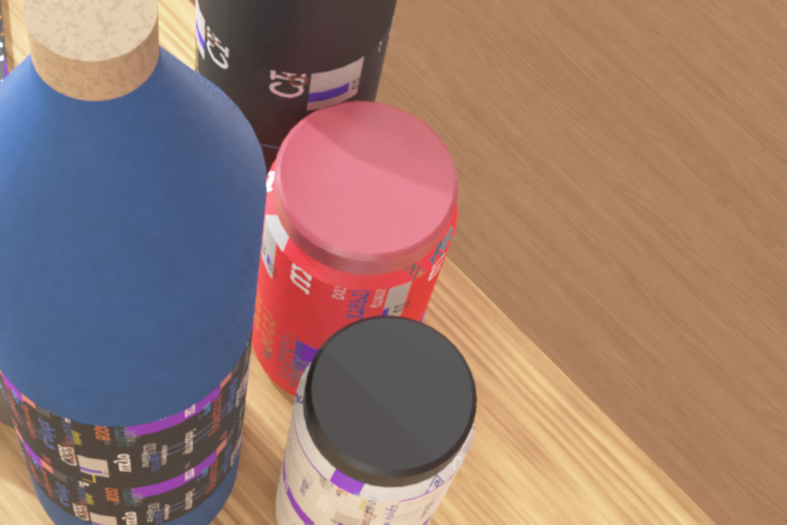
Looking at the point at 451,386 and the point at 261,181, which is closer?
the point at 261,181

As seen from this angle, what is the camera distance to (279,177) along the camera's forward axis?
1.612ft

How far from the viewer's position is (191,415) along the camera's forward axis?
17.43 inches

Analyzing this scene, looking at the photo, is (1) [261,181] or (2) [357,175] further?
(2) [357,175]

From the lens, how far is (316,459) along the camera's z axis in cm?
47.0

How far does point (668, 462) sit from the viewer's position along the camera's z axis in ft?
5.308

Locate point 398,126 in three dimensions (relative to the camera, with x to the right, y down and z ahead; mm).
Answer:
(2, -50, 507)

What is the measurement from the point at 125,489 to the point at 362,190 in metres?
0.136

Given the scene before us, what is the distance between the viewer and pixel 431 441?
1.506ft

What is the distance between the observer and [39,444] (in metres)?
0.468

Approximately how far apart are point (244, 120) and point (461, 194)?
136.4 cm

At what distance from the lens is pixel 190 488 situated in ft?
1.676

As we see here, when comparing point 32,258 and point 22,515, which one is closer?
point 32,258

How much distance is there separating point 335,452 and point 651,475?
210mm

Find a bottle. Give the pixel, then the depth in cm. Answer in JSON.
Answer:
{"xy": [125, 268], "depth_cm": 35.2}

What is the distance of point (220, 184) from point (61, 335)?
0.060 metres

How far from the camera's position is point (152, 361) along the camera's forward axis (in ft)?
1.274

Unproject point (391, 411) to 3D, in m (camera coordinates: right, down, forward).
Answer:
(-0.001, 0.050, 0.462)
